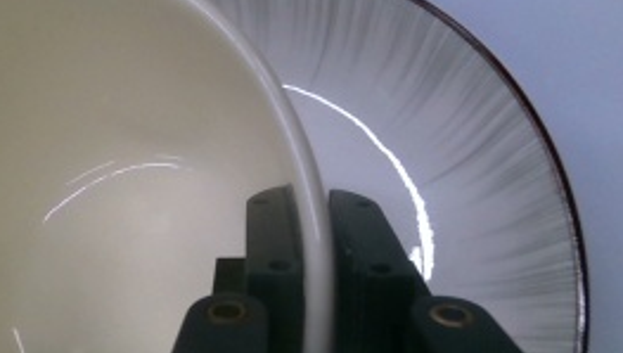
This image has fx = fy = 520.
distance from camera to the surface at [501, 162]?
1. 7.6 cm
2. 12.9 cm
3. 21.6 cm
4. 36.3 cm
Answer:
2. 12.9 cm
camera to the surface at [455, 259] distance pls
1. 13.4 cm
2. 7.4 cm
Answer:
1. 13.4 cm
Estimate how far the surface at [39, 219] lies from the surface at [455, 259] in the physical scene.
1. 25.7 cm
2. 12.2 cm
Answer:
2. 12.2 cm
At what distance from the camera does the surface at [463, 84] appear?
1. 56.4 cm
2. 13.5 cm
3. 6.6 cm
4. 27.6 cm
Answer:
2. 13.5 cm
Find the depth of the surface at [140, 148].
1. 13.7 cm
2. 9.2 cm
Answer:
1. 13.7 cm
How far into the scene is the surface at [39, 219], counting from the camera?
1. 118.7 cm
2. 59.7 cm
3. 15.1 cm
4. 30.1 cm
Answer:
3. 15.1 cm
